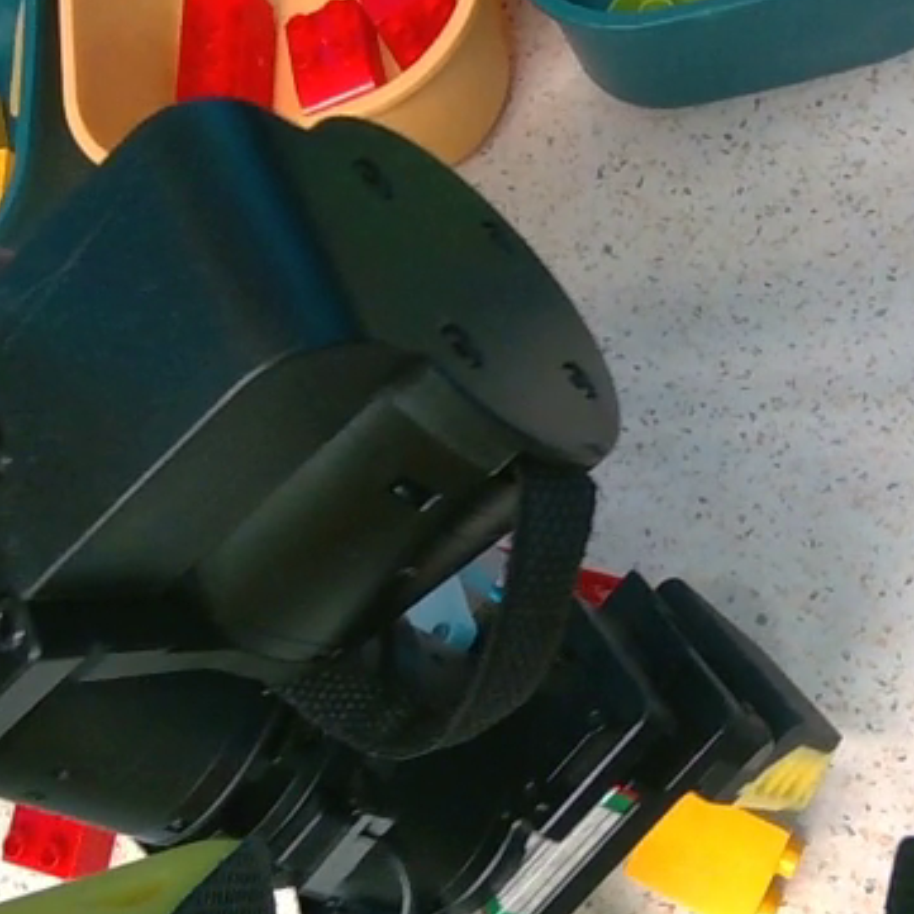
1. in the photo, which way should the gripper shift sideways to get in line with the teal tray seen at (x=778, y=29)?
right
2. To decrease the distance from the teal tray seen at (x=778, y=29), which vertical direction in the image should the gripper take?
up
